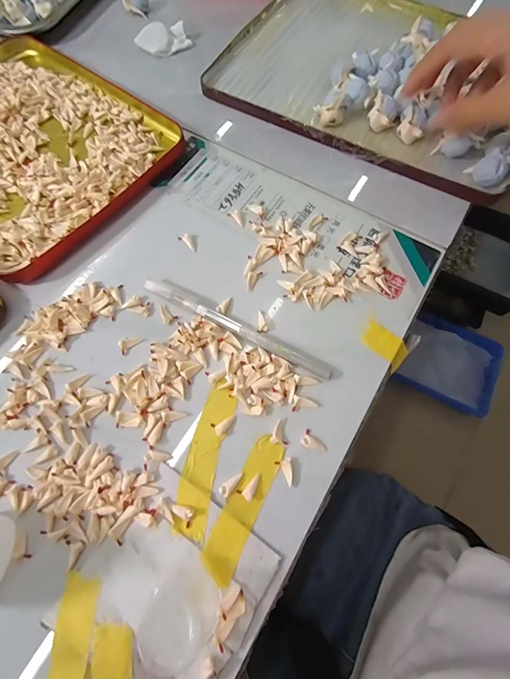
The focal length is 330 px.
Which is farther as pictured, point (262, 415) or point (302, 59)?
point (302, 59)

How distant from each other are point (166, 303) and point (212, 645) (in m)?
0.202

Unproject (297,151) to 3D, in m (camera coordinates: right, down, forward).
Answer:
(0.040, -0.175, 0.299)

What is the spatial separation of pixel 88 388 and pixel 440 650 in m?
0.301

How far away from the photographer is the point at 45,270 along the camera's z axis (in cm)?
25.6

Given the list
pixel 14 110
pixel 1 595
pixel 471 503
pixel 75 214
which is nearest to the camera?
pixel 1 595

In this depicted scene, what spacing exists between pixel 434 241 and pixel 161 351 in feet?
0.754

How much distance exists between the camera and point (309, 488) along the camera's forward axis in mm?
204

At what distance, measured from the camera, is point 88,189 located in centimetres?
26.9

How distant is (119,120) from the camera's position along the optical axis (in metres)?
0.307

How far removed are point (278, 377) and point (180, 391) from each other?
0.218ft

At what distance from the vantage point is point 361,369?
0.229m

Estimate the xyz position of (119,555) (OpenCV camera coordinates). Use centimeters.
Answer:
(-7.5, 12.0, 18.7)

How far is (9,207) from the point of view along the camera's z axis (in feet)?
0.914

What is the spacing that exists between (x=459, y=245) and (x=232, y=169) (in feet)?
3.280

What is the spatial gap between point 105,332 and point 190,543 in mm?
149

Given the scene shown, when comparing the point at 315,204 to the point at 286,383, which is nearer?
the point at 286,383

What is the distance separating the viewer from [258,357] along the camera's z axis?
0.228m

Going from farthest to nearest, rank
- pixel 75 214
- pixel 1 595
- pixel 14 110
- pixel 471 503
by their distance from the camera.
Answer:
pixel 471 503 → pixel 14 110 → pixel 75 214 → pixel 1 595

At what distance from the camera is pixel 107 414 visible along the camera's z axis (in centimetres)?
21.8

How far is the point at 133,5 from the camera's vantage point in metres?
0.362

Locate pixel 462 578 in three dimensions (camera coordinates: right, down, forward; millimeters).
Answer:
(164, 189, 262)
